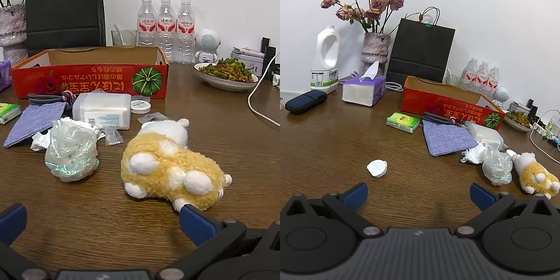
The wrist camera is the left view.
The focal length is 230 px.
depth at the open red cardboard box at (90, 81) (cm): 44.6
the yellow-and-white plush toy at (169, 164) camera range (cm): 20.9
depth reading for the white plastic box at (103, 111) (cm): 33.3
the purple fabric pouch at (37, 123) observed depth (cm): 30.6
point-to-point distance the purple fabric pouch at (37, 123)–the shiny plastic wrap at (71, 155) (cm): 11.1
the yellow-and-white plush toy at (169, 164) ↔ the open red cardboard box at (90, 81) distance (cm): 30.0
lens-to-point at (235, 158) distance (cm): 30.5
